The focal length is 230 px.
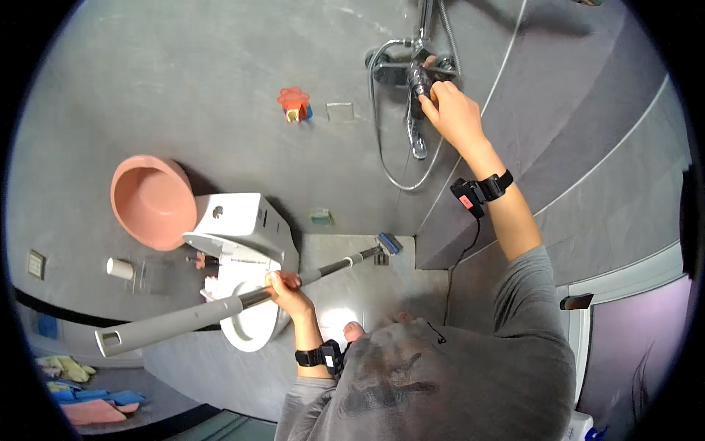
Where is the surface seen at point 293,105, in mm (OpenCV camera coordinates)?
(-144, -287, 497)

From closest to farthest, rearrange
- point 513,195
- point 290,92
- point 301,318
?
point 513,195 → point 301,318 → point 290,92

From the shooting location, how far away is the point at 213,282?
3.224ft

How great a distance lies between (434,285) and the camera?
1201mm

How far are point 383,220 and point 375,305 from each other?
1.573ft

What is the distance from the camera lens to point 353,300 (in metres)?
1.237

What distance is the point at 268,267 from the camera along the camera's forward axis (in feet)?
3.298

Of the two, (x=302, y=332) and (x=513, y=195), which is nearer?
(x=513, y=195)

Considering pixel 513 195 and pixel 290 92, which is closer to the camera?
pixel 513 195

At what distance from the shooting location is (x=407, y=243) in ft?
4.510

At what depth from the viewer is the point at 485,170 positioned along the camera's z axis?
282 millimetres

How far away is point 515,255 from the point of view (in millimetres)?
278

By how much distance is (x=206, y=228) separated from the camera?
74.5cm

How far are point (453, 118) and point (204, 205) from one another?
113.1 centimetres

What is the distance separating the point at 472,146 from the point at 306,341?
1.402ft

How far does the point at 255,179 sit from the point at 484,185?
0.813m

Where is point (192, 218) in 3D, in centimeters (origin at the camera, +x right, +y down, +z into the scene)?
(-59.7, -0.8, 69.9)

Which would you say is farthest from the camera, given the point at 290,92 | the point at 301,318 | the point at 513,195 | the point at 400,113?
the point at 400,113

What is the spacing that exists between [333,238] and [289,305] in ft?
3.454

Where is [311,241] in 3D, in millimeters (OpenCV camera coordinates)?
(-255, 129, 1427)

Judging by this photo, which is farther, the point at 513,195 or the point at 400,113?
the point at 400,113

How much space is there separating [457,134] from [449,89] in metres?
0.073

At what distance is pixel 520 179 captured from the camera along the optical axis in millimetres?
365
